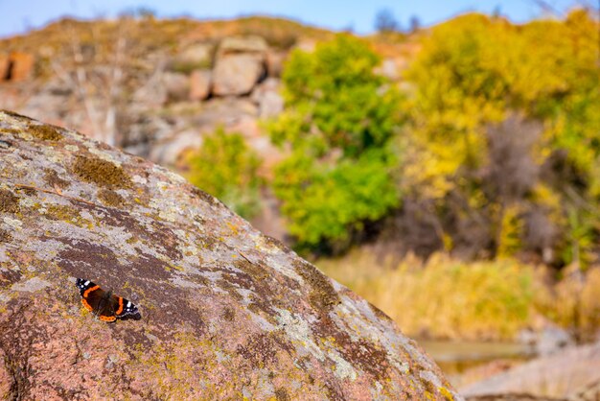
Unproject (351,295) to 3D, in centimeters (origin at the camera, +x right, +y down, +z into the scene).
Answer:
(16, 30, 205)

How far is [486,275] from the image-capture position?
15359 millimetres

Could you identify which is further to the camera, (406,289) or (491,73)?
(491,73)

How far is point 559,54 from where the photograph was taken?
32.9 metres

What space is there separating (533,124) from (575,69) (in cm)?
936

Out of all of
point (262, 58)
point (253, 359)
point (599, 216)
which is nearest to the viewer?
point (253, 359)

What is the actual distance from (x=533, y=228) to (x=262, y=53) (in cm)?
2583

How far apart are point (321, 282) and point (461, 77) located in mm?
28965

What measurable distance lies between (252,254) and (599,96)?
3020 centimetres

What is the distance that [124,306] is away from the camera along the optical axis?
1.46m

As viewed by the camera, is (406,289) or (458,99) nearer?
(406,289)

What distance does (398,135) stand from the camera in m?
24.9

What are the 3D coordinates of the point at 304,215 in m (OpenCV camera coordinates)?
(0.15, 0.53, 23.11)

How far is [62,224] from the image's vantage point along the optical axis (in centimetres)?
167

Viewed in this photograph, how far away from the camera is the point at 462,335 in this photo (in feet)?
45.0

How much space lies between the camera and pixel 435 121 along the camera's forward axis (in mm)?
26344

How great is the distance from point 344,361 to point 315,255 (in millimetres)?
22148

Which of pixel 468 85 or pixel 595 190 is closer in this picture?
pixel 595 190

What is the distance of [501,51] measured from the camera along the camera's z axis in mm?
29625

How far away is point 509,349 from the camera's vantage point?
12.6 meters

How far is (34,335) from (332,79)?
22782mm

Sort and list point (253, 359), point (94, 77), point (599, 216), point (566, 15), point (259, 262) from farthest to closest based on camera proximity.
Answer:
1. point (94, 77)
2. point (599, 216)
3. point (566, 15)
4. point (259, 262)
5. point (253, 359)

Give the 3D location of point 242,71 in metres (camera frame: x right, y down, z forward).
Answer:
(-3.65, -8.25, 41.44)
